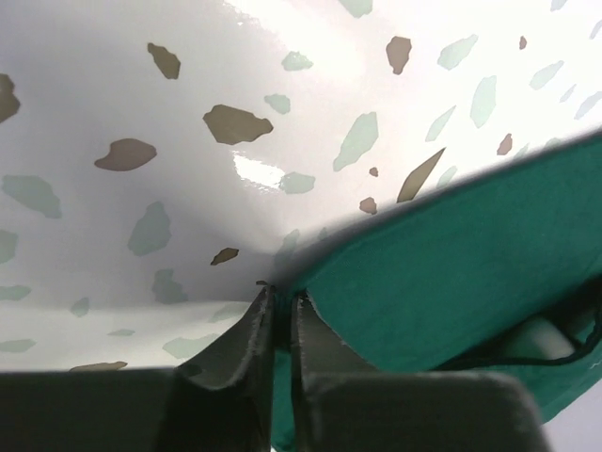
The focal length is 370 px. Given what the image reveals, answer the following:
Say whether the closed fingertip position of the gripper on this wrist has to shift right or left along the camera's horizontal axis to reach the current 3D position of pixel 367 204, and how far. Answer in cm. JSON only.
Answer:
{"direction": "right", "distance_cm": 3.1}

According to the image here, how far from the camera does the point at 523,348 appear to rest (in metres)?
0.302

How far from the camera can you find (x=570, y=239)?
237mm

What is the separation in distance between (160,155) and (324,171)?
2.03 inches

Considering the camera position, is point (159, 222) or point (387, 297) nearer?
point (159, 222)

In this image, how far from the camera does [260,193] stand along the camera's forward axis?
11.7cm

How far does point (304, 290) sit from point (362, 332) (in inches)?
2.89

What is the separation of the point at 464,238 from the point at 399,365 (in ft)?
0.372

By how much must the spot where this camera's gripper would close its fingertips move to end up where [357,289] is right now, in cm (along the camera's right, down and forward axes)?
(3.2, 0.4, 2.3)

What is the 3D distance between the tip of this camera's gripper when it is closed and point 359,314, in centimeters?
5.4

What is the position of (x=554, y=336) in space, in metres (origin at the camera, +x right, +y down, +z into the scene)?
(0.205, 0.089, 0.300)

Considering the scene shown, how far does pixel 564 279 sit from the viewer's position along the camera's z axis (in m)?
0.280

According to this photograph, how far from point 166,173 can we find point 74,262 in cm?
3.8

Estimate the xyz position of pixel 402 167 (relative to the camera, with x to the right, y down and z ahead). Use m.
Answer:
(0.035, -0.023, 0.137)

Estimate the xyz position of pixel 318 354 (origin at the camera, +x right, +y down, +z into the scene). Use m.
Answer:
(0.002, 0.028, 0.081)

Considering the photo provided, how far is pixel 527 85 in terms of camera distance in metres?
0.138

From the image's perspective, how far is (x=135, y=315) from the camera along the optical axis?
12.6 cm

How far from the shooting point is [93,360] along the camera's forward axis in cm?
13.1

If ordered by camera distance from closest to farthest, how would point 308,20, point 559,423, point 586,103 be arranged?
1. point 308,20
2. point 586,103
3. point 559,423

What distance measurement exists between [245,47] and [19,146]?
5.6 centimetres

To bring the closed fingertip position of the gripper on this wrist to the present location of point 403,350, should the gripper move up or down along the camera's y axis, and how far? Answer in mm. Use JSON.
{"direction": "down", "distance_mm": 55}

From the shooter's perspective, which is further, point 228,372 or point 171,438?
point 228,372

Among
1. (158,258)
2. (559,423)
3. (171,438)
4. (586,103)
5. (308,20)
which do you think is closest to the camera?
(171,438)

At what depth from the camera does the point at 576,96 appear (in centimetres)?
15.5

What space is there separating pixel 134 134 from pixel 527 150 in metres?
0.161

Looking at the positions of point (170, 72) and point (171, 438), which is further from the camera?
point (170, 72)

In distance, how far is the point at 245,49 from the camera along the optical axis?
8.8cm
